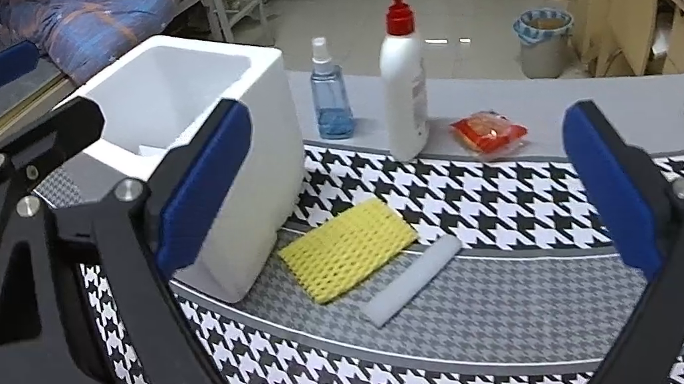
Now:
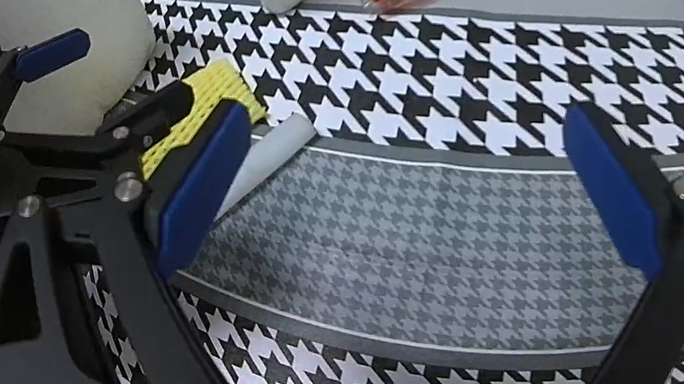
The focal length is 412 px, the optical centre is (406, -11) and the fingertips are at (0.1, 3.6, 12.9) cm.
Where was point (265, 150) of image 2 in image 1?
[427, 261]
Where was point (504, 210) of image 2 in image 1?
[592, 279]
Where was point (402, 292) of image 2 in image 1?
[539, 334]
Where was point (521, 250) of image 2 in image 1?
[606, 300]
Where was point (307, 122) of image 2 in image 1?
[454, 240]
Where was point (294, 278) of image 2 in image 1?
[465, 338]
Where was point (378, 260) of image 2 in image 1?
[520, 318]
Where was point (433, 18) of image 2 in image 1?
[524, 164]
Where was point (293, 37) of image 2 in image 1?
[421, 180]
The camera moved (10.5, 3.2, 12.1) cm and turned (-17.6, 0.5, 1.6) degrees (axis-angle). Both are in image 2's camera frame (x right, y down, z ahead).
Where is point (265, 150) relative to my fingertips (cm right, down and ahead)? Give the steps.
Match in image 1: (427, 261)
Lens distortion: too large to triangulate
Estimated depth ≈ 22.1 cm
Right of the camera ≈ -8.4 cm
Down from the camera ≈ 9.6 cm
Offset = (right, down, depth) − fingertips = (-8.4, 9.6, 22.1) − (0.1, 3.6, 12.9) = (-8.5, 6.0, 9.2) cm
If I closed now, would that point be between the fingertips? no
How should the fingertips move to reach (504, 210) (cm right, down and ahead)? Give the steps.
Match in image 1: (592, 279)
Lens distortion: too large to triangulate
Estimated depth ≈ 19.1 cm
Right of the camera ≈ 5.2 cm
Down from the camera ≈ 11.7 cm
Offset = (right, down, depth) − fingertips = (5.2, 11.7, 19.1) − (0.1, 3.6, 12.9) = (5.1, 8.1, 6.2) cm
If I closed now, would that point be between the fingertips? no
